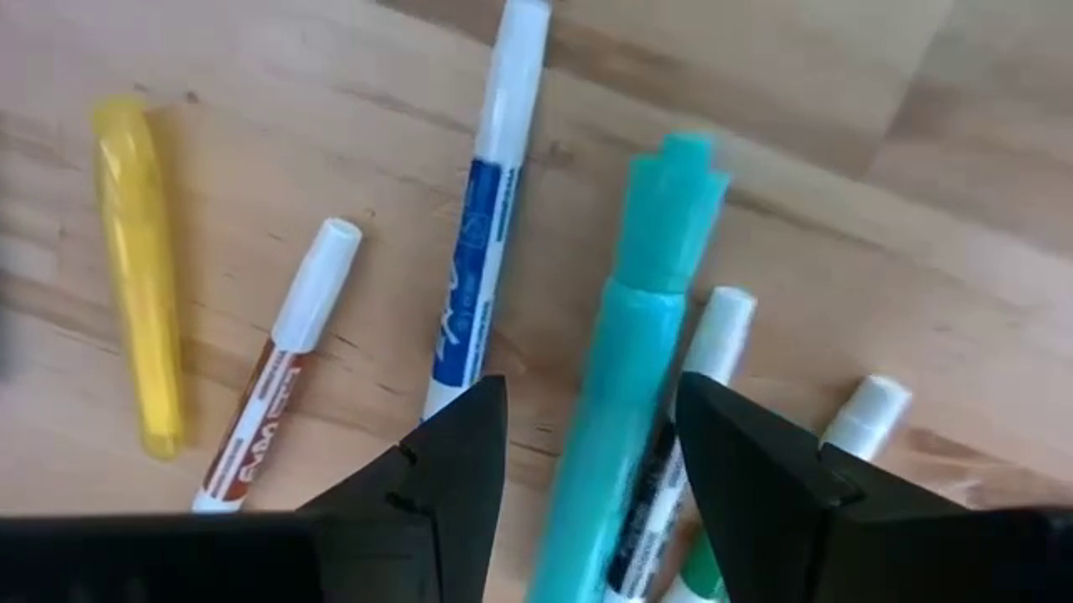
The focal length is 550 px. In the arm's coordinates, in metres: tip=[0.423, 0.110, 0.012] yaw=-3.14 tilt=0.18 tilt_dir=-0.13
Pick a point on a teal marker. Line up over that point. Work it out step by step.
Teal marker: pixel (624, 402)
Going straight down, the gripper lands at: (599, 391)
Error right in the picture ≈ 0.005 m
Error up in the picture ≈ -0.002 m
Picture right, in the arm's axes = (cos(yaw), sin(yaw)) = (cos(-3.14), sin(-3.14)) = (-1.000, -0.002)
Picture up, in the arm's axes = (-sin(yaw), cos(yaw)) = (0.002, -1.000)
Move = error right × picture right + error up × picture up = 0.005 × (-1.000, -0.002) + (-0.002) × (0.002, -1.000) = (-0.005, 0.002) m
Goal = tip + move = (0.423, 0.110) + (-0.005, 0.002) = (0.418, 0.112) m
Length of the move = √((-0.005)² + 0.002²) = 0.005 m
Already lined up (within 0.02 m)? 0.005 < 0.02, so yes
